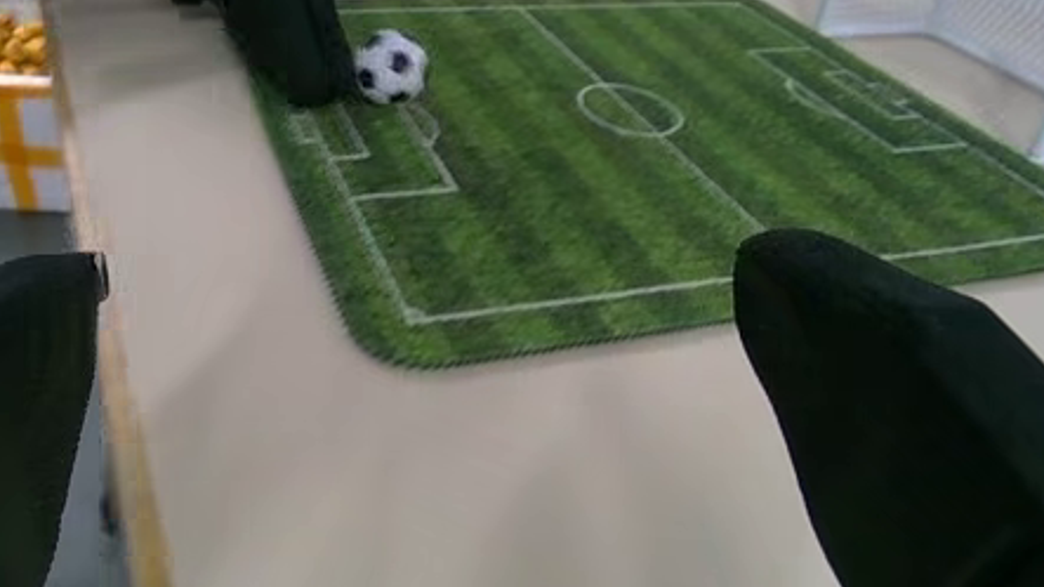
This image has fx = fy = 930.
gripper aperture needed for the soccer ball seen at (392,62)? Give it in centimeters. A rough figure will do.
2

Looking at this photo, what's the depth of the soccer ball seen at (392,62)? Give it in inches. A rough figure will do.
11

